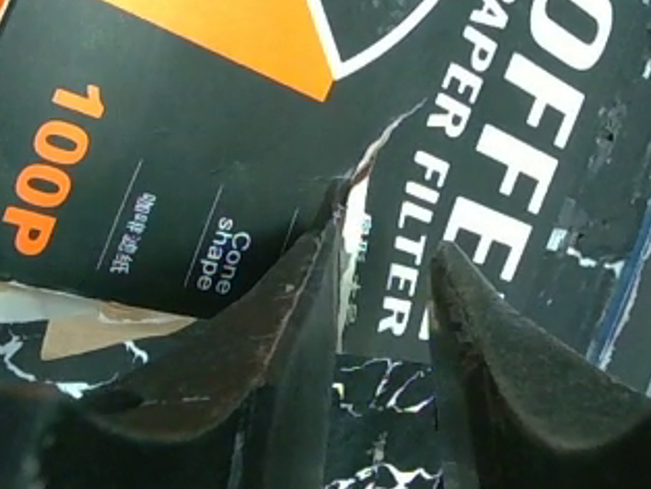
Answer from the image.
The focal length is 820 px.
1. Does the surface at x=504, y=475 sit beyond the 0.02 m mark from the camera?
Yes
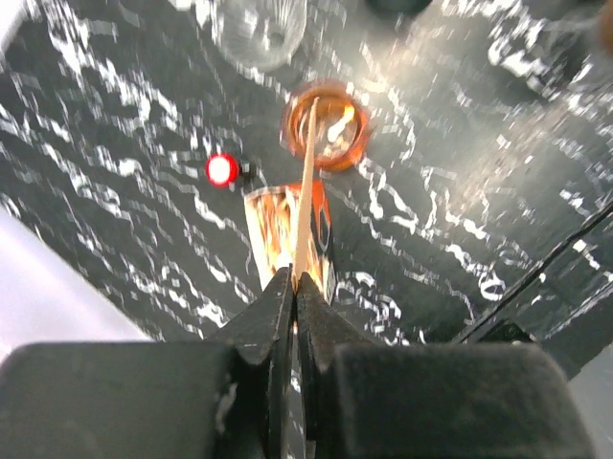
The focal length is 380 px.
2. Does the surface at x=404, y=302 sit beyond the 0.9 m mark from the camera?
No
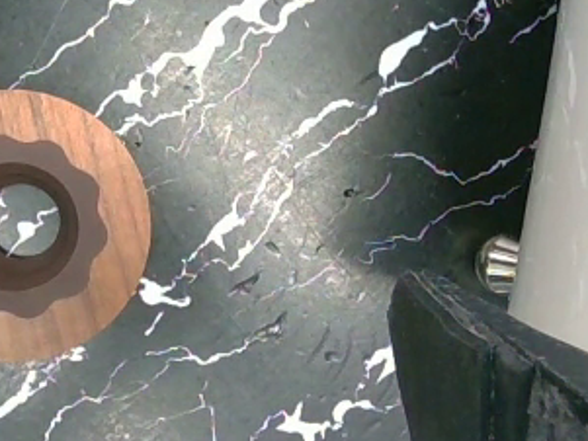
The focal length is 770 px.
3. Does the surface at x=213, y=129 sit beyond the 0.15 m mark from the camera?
Yes
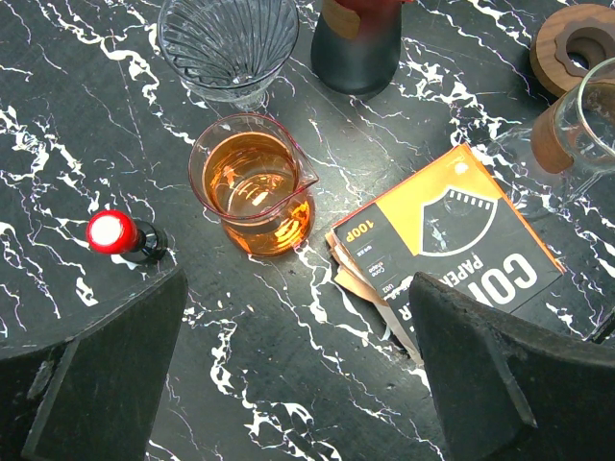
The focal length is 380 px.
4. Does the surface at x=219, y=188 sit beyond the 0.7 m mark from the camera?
No
